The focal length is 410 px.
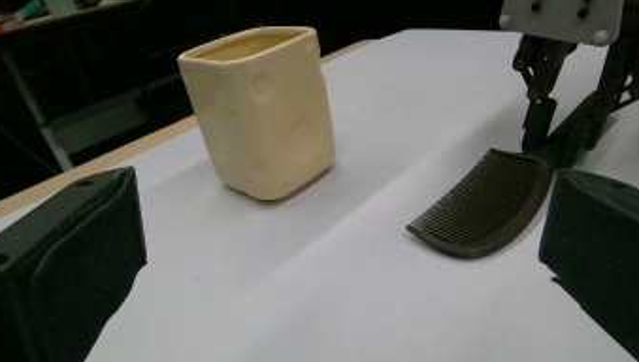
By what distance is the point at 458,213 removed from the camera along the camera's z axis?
25.8 cm

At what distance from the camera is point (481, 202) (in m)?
0.262

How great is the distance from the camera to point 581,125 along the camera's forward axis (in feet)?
0.863

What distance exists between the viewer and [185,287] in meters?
0.247

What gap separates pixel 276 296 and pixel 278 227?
65 mm

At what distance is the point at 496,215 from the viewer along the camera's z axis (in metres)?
0.248

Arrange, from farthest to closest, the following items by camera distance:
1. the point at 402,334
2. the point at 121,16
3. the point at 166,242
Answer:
1. the point at 121,16
2. the point at 166,242
3. the point at 402,334

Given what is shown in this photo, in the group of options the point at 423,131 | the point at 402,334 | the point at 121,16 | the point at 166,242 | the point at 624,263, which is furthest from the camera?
the point at 121,16

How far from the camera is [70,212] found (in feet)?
0.221

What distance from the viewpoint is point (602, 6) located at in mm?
196

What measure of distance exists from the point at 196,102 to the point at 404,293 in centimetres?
19.4

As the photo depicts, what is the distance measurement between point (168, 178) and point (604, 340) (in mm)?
336

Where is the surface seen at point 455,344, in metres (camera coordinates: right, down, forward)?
(0.062, 0.075, 0.188)

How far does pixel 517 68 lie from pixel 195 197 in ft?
0.862

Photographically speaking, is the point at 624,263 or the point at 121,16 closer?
the point at 624,263

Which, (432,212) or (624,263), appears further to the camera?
(432,212)

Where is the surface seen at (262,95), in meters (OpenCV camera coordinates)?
(-0.037, -0.055, 0.262)

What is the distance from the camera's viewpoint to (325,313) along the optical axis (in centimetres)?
21.4

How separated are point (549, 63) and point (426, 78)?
0.754ft

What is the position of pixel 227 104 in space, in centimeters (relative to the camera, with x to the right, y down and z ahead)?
(-6.1, -5.0, 26.8)

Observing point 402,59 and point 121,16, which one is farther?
point 121,16

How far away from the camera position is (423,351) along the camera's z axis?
0.187 m

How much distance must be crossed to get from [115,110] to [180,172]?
1400 mm
